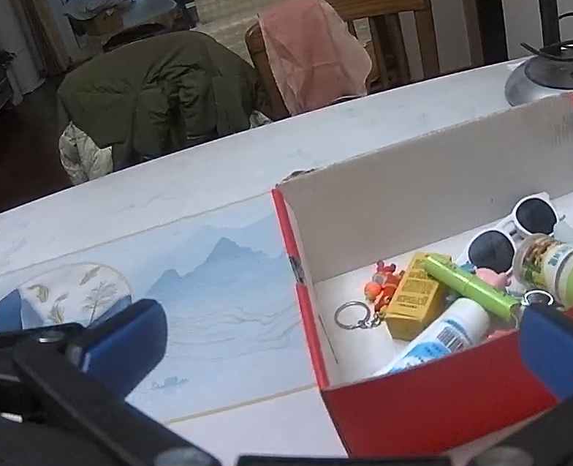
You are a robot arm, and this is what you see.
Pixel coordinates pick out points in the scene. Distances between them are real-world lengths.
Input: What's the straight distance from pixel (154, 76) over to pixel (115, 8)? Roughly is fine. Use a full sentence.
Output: The distance separating pixel (154, 76) and pixel (115, 8) is roughly 232 centimetres.
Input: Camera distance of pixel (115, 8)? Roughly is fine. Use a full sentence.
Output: The z-distance from the camera to pixel (115, 8) is 328 centimetres.
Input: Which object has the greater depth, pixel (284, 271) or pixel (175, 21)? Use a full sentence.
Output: Of pixel (284, 271) and pixel (175, 21), the one sitting further away is pixel (175, 21).
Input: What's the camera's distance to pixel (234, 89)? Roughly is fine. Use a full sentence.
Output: In this image, the depth of pixel (234, 89) is roughly 133 centimetres.
